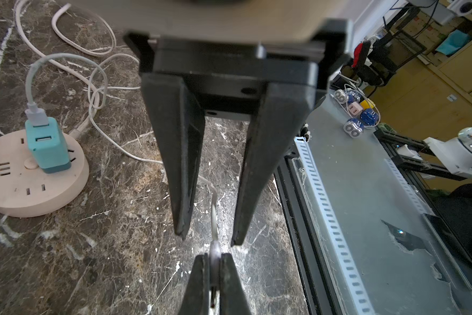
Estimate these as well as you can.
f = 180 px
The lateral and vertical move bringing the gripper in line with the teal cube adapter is 6.8 inches left and 1.0 inches up.
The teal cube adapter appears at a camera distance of 7.3 inches.
